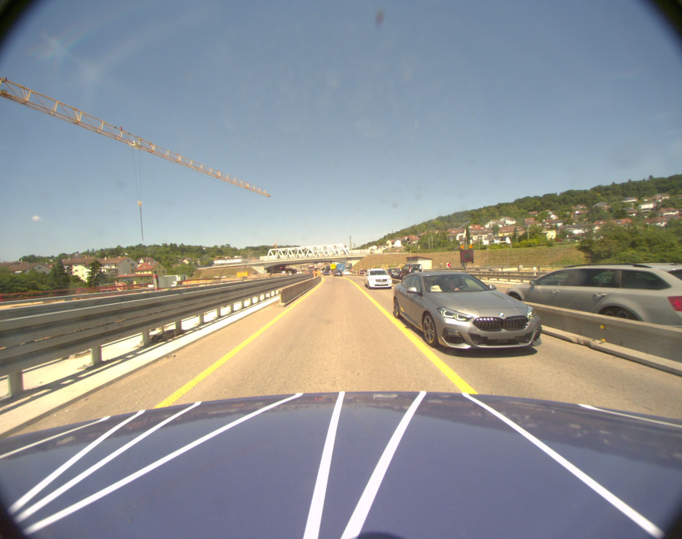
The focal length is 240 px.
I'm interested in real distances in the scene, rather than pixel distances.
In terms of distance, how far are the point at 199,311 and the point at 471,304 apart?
267 inches

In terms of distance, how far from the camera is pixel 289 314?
9.24 m

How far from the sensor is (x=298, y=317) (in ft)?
28.2

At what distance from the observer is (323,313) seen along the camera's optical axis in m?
9.24

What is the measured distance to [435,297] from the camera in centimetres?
565

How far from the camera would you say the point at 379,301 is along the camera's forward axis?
39.0ft

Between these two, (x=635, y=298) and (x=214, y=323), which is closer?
(x=635, y=298)

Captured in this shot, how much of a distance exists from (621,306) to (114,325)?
912 cm

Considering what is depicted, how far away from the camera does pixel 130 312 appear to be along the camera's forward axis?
4372 mm

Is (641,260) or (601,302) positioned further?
(641,260)

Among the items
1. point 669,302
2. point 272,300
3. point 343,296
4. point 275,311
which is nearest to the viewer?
point 669,302

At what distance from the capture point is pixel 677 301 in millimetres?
3783

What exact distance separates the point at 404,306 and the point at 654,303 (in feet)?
14.0

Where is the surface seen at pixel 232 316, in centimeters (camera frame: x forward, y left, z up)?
(876, 404, -160)

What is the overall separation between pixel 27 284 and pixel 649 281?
13291 centimetres

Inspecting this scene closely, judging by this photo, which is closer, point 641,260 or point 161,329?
point 161,329

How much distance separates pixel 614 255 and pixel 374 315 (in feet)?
367

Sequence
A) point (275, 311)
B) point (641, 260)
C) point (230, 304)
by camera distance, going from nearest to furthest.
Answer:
1. point (230, 304)
2. point (275, 311)
3. point (641, 260)

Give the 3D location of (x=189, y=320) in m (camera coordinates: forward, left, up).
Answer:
(6.00, 3.84, -1.21)

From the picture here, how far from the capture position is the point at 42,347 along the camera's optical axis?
10.1ft

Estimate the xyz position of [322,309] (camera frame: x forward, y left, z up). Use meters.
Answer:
(10.07, 0.82, -1.59)

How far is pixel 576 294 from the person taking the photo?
5351mm

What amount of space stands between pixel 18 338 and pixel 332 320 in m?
6.21
